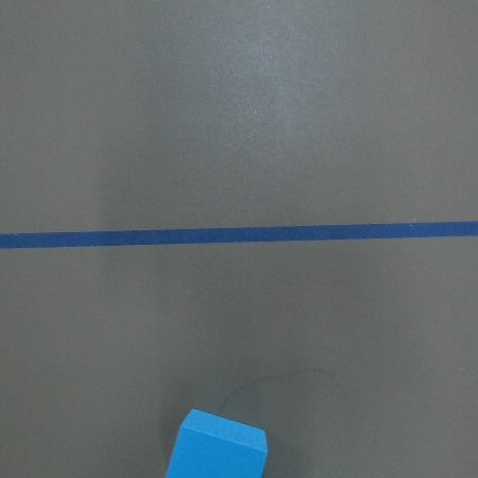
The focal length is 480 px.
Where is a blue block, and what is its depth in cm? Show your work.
Pixel: (215, 447)
Edges: (176, 443), (265, 443)
Apparent span = 265 - 176 = 89 px
Physical span ≈ 5.1 cm
Distance from the camera = focal length * physical span / apparent span = 480 * 5.1 / 89 = 27.5 cm
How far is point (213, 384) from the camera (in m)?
0.322
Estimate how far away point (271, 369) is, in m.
0.323
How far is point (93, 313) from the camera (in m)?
0.331
